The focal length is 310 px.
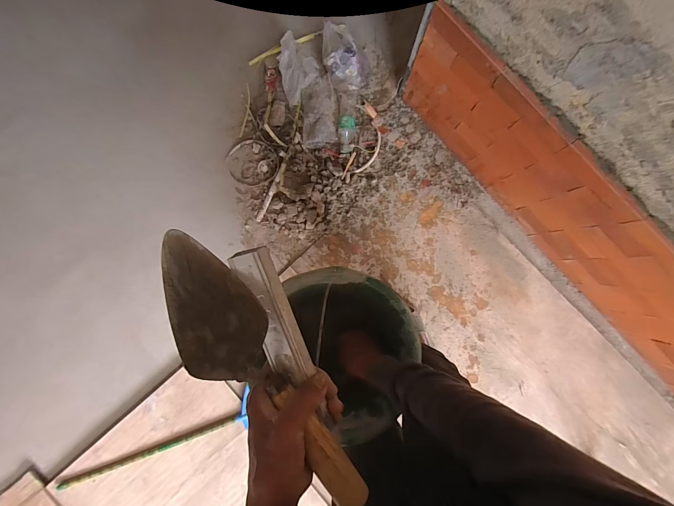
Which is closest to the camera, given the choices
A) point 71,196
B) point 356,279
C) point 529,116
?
point 356,279

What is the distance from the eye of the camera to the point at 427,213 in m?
1.119

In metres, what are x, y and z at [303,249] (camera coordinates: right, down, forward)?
(-0.124, -0.014, 1.135)

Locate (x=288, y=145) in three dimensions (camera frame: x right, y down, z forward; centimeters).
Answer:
(-17.6, -39.3, 112.2)

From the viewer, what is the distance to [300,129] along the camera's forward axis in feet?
3.709

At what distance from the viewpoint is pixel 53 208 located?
3.843 feet

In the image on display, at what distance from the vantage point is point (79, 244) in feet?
3.825

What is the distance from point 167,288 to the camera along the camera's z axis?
298 millimetres

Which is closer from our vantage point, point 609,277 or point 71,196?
point 609,277

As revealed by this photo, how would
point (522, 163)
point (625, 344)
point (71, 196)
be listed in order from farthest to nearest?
point (71, 196), point (625, 344), point (522, 163)

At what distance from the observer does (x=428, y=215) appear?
43.99 inches

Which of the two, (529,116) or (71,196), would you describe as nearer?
(529,116)

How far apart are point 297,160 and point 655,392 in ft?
4.865

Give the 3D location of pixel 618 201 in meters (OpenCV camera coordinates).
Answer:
(0.648, -0.118, 0.708)

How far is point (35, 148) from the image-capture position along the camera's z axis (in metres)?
1.138

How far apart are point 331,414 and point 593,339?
118.4cm

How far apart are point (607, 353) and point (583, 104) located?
2.954ft

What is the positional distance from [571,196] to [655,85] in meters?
0.330

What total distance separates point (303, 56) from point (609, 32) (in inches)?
32.60

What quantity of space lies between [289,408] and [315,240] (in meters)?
0.871

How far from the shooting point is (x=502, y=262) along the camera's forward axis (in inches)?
43.47

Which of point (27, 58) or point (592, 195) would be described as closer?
point (592, 195)

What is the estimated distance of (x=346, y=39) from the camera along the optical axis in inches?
38.75
